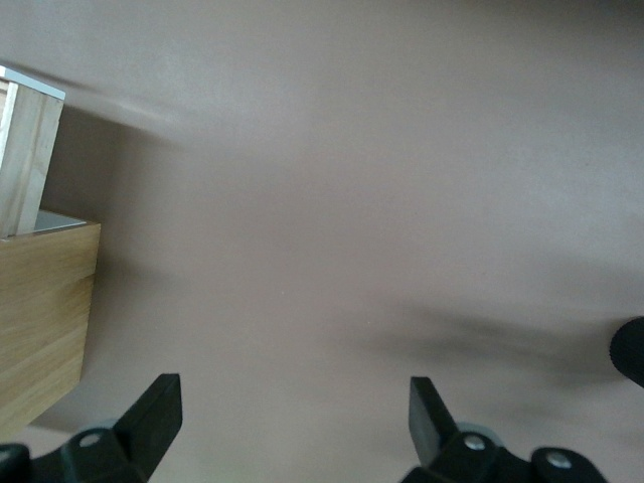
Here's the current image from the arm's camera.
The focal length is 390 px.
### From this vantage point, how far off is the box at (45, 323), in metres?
0.490 m, roughly.

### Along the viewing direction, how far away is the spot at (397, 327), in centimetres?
It's 56.2 cm away.

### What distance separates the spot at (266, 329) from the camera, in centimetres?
Looks like 57.0 cm.

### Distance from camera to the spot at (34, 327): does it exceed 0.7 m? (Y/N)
N

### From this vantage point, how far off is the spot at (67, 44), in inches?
It's roughly 20.4 in from the lens.

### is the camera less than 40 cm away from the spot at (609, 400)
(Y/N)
N

